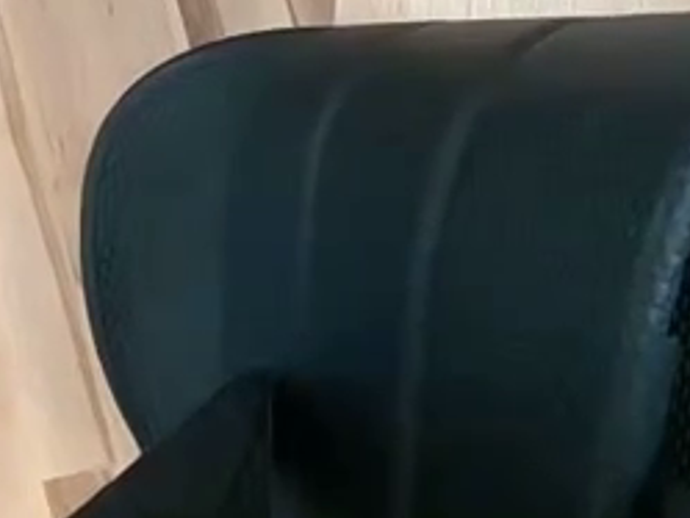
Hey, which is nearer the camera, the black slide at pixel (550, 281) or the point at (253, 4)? The black slide at pixel (550, 281)
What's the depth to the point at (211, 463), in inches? 3.1 in
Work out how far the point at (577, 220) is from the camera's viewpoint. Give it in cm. 8.0 cm
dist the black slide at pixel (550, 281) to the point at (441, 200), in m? 0.015 m
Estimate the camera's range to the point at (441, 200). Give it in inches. 3.5 in
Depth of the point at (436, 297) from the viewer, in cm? 8.9 cm
